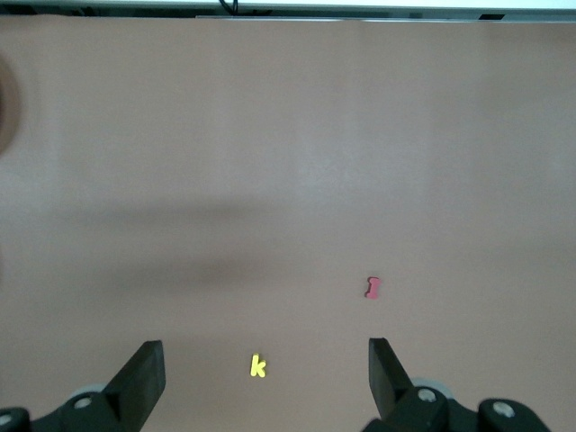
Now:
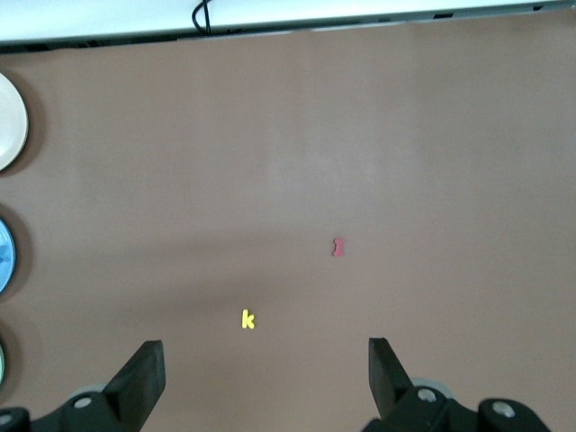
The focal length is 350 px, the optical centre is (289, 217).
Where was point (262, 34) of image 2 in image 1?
[302, 19]
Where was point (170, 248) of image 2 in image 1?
[169, 275]
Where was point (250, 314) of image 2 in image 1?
[261, 360]
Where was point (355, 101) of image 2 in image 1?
[408, 112]
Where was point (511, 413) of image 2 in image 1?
on the gripper
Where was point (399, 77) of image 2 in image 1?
[463, 88]
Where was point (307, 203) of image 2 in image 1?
[340, 232]
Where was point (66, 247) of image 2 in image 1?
[38, 264]
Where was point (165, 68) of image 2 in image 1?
[177, 52]
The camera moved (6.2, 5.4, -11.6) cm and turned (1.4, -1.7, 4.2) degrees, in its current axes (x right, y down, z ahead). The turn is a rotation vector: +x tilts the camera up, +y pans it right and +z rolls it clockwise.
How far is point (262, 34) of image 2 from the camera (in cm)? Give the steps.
Match in image 1: (302, 19)
Lens distortion: small
Without the rotation = (302, 19) rotated by (-1.4, 1.7, -4.2) degrees = (298, 29)
Parallax in x = 298 - 262 = 36 px
Pixels from centre = 298 - 289 = 9 px
Depth = (focal length · move right - pixels from centre · move ahead) / parallax = (350 · 6.2 - 9 · (-11.6)) / 36 = (2170 - (-104.4)) / 36 = 2274.4 / 36 = 63.2 cm
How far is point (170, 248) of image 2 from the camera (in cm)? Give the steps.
Match in image 1: (169, 275)
Lens distortion: small
Without the rotation = (169, 275) rotated by (-1.4, 1.7, -4.2) degrees = (185, 291)
Parallax in y = 291 - 248 = 43 px
Pixels from centre = 291 - 217 = 74 px
Depth = (focal length · move down - pixels from centre · move ahead) / parallax = (350 · 5.4 - 74 · (-11.6)) / 43 = (1890 - (-858.4)) / 43 = 2748.4 / 43 = 63.9 cm
